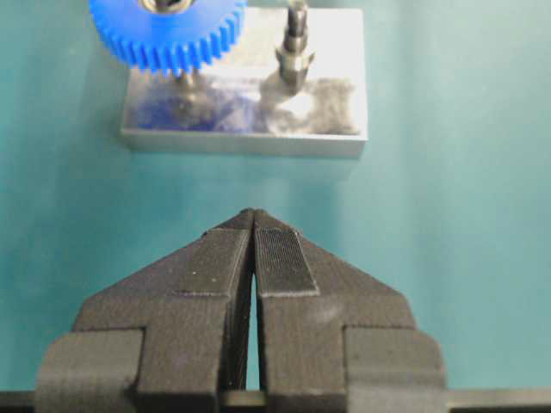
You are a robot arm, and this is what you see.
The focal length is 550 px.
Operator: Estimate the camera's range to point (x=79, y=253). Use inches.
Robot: Approx. 12.7 inches
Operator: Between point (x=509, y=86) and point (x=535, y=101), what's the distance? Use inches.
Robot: Approx. 0.8 inches
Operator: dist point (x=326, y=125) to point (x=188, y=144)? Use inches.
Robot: Approx. 3.4 inches
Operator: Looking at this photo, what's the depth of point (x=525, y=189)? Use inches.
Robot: Approx. 13.3 inches
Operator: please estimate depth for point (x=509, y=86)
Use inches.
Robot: Approx. 14.5 inches
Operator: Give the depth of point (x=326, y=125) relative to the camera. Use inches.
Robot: Approx. 13.1 inches
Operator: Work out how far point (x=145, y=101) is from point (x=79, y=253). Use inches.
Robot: Approx. 4.0 inches
